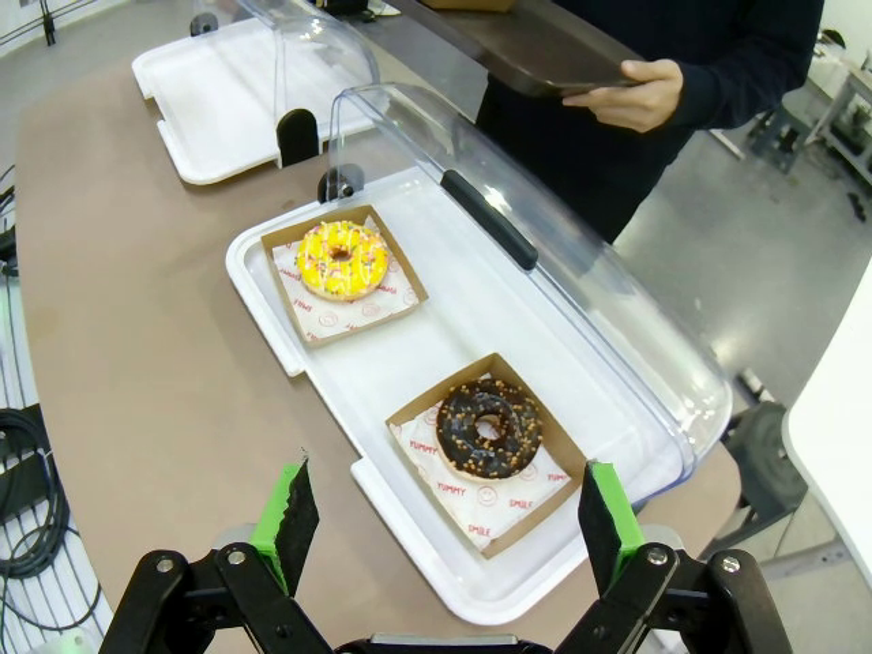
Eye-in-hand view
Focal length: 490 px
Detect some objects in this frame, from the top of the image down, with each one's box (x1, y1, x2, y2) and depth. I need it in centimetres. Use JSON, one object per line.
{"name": "white tray", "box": [132, 19, 358, 185], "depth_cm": 66.4}
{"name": "clear plastic lid", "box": [326, 84, 732, 488], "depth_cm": 30.2}
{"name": "white tray", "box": [226, 169, 681, 624], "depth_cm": 52.2}
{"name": "brown cardboard box", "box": [262, 204, 428, 347], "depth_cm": 50.9}
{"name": "yellow donut", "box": [297, 221, 390, 301], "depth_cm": 49.2}
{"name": "brown cardboard box", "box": [386, 353, 587, 559], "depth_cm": 42.9}
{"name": "chocolate donut", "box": [437, 379, 542, 480], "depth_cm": 42.5}
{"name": "black coiled cable", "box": [0, 409, 69, 579], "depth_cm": 48.3}

